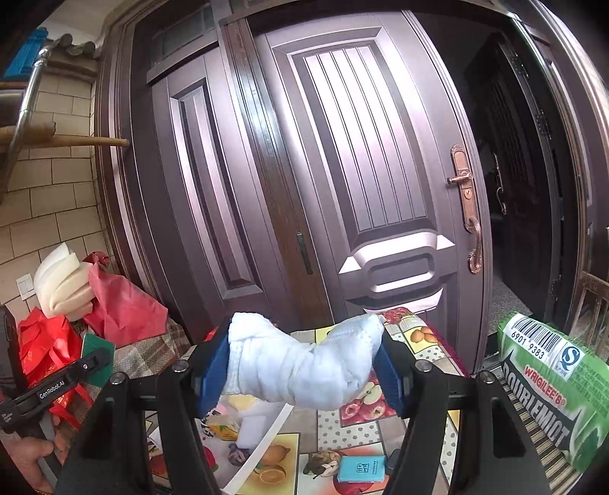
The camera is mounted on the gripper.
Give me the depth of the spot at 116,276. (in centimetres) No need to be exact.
About 65 cm
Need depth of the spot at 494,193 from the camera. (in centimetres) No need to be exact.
About 157 cm
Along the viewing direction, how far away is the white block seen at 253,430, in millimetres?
About 374 mm
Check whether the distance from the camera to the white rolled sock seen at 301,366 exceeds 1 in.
Yes
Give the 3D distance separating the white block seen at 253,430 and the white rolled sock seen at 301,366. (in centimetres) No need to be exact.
About 43 cm
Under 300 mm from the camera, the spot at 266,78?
No
